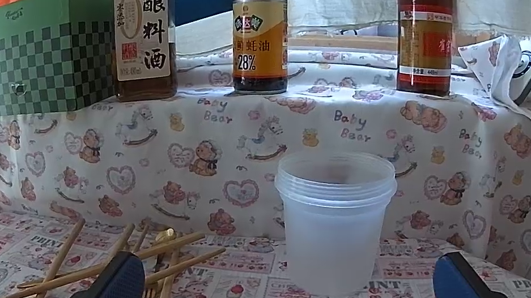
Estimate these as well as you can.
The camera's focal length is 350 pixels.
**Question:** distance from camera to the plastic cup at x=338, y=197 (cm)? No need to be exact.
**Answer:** 24 cm.

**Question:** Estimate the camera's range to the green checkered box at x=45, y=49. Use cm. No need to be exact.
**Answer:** 29 cm.

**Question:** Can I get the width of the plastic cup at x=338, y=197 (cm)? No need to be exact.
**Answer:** 8 cm.

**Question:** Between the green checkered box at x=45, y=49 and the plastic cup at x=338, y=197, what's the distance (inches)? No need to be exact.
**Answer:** 13 in.

